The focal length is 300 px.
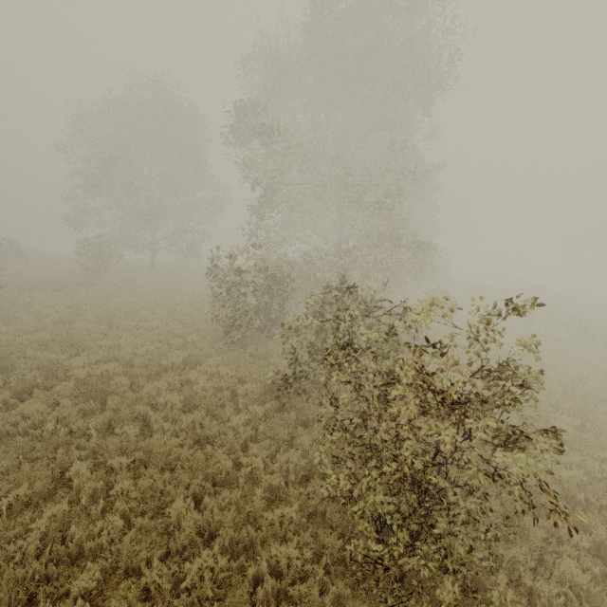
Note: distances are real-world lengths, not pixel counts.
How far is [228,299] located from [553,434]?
10.2 metres

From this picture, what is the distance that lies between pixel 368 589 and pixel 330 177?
58.8 feet

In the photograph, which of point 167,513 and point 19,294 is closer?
point 167,513

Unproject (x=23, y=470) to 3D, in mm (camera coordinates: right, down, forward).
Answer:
(-4859, 2902, 5262)

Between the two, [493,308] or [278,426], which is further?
[278,426]

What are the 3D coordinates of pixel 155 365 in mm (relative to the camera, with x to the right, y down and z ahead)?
(-4753, 1989, 9719)

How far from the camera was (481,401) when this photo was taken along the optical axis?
305cm

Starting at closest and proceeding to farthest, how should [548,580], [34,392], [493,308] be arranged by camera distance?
[493,308] < [548,580] < [34,392]

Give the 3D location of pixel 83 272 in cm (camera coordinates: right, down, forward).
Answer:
(-1759, -247, 2431)

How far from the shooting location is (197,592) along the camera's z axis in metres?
4.05

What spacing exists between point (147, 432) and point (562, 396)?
40.0ft

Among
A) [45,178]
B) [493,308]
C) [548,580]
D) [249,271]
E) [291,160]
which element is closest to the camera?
[493,308]

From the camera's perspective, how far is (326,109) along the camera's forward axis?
1756 centimetres

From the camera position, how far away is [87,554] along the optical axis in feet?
14.6

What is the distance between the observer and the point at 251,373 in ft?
32.1

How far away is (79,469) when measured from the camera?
5809 millimetres

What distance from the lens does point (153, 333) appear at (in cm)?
1277

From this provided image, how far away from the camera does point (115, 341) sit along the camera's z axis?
37.3 feet

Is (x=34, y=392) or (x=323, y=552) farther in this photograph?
(x=34, y=392)

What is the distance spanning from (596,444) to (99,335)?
15.9 m

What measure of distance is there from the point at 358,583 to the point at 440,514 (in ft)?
6.21

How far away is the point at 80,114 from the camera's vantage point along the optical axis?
21.9 m
